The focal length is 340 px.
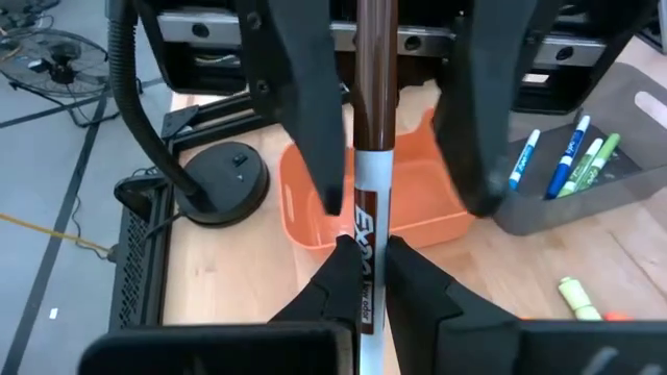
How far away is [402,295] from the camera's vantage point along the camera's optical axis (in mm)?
78

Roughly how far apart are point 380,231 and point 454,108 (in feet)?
0.145

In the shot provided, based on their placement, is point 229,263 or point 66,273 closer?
point 229,263

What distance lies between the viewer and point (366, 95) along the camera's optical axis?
0.089m

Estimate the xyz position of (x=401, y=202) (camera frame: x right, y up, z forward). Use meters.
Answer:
(0.077, -0.014, 0.396)

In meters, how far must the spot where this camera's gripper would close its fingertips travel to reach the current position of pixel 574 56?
0.113

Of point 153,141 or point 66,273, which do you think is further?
point 66,273

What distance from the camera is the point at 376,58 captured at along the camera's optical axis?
0.286ft

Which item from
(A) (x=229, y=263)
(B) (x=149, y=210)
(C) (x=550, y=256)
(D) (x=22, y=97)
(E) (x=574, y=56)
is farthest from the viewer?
(D) (x=22, y=97)

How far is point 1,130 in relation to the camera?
7.486ft

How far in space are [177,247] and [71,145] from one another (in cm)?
219.1

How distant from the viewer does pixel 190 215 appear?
0.419 metres

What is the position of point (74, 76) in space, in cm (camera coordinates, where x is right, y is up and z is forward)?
(-154.6, 67.7, 197.1)

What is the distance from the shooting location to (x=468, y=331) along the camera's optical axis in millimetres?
49

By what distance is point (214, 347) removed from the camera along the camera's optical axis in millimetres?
36

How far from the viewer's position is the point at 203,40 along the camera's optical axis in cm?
12.7

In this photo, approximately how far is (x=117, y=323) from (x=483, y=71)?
1.430ft

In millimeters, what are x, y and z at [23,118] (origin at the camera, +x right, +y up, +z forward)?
(-2165, 504, 2312)

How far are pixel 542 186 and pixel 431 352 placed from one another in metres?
0.396

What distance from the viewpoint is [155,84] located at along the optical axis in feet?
7.146

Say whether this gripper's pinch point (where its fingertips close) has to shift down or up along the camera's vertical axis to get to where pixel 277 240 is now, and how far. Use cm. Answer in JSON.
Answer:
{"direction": "down", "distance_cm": 3.9}

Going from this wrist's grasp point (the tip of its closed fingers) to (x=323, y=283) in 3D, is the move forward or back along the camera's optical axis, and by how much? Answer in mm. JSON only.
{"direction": "back", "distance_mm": 36}

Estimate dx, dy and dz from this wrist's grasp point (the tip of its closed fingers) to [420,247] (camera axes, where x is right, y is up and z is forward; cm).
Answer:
(7.8, -4.0, 24.3)

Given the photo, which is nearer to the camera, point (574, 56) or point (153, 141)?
point (574, 56)

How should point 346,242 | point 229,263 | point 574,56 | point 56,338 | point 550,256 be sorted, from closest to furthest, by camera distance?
point 346,242 → point 574,56 → point 550,256 → point 229,263 → point 56,338

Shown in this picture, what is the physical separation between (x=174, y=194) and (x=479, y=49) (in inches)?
17.58

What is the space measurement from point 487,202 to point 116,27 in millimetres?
323
